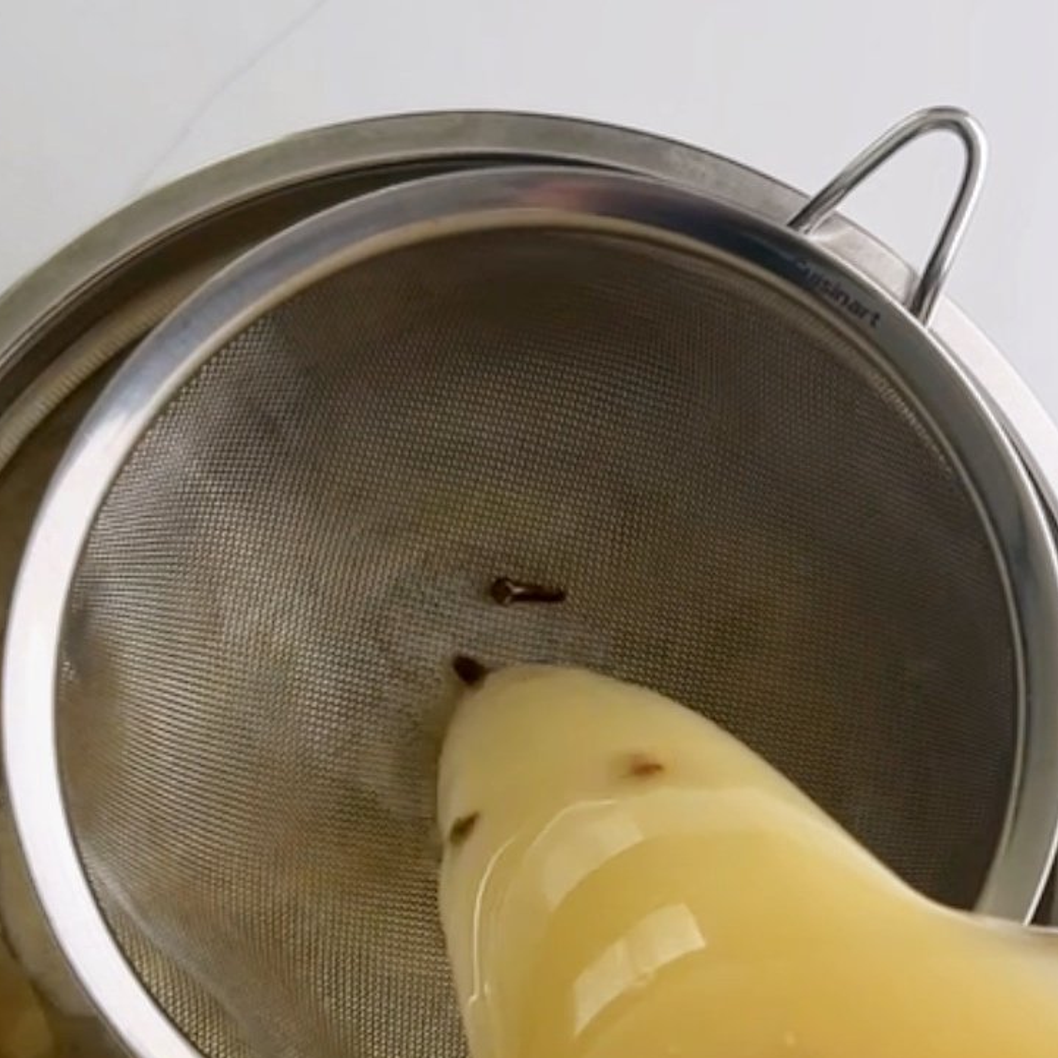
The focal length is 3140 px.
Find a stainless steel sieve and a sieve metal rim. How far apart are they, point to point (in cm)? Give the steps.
Stainless steel sieve: at (418, 566), depth ≈ 57.3 cm
Sieve metal rim: at (433, 226), depth ≈ 52.7 cm
Difference in the image plane ≈ 5.1 cm
Depth difference = 57.3 − 52.7 = 4.6 cm
Distance = √(difference in the image plane² + depth difference²) = √(5.1² + 4.6²) = 6.9 cm
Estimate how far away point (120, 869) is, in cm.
55.7
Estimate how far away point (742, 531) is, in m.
0.570
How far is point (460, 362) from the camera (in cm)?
56.6
